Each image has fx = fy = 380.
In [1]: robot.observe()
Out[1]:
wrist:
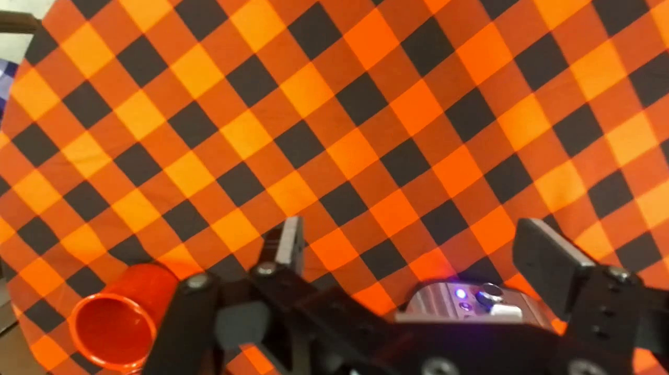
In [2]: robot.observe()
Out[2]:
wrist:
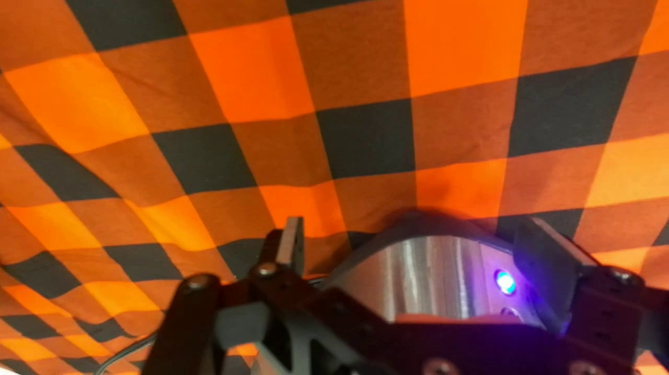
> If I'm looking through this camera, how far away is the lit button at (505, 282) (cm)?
17.0 centimeters, roughly.
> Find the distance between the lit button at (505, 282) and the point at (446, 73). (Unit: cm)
roughly 9.5 centimeters
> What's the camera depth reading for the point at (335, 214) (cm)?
I'd say 20.4 centimeters.
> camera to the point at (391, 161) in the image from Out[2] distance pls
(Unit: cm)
Looks like 17.7 centimeters.
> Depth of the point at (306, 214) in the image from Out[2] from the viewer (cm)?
Its depth is about 20.5 centimeters.
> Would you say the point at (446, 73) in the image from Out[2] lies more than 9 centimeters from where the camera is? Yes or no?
Yes
